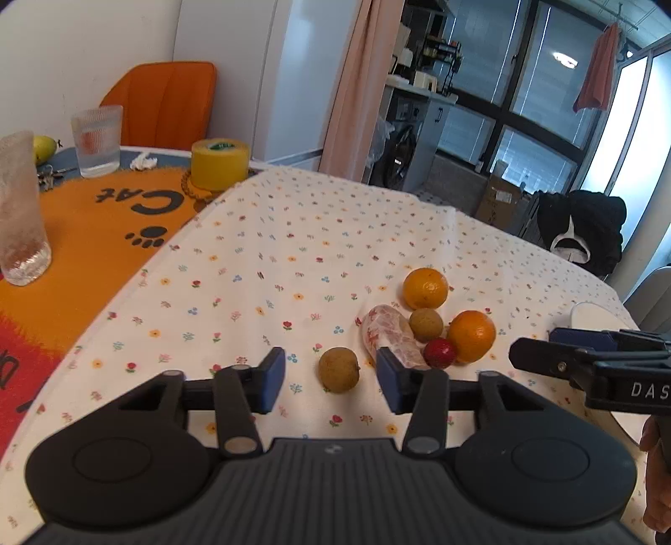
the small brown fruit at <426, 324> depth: 23 cm
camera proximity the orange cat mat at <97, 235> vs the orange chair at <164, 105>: the orange cat mat
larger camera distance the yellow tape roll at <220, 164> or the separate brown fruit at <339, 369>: the yellow tape roll
